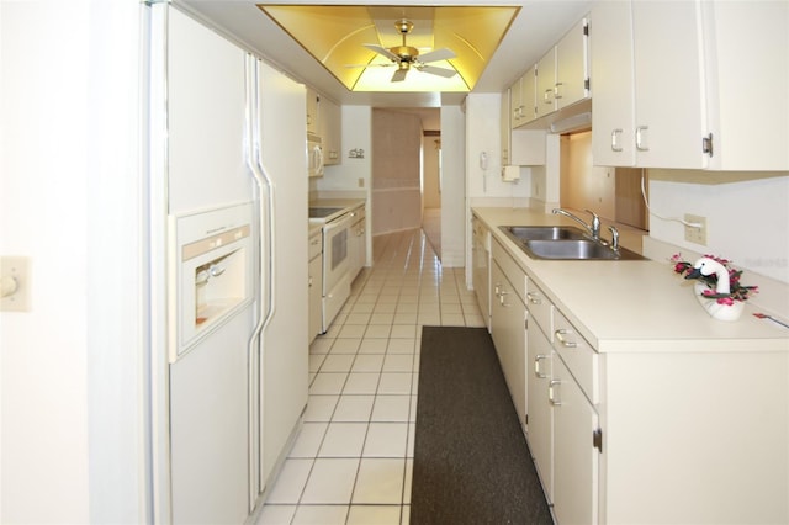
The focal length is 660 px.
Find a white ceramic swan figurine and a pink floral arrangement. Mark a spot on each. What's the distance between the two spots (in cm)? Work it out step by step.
White ceramic swan figurine: pixel (719, 290), depth ~ 165.7 cm
Pink floral arrangement: pixel (713, 280), depth ~ 168.9 cm
Offset in the image plane ~ 2.4 cm
Depth offset = 168.9 - 165.7 = 3.2 cm
Distance = sqrt(offset in the image plane**2 + depth offset**2) = sqrt(2.4**2 + 3.2**2) = 4.0 cm
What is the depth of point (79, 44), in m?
1.338
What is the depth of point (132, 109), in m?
1.363
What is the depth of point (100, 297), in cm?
135.6
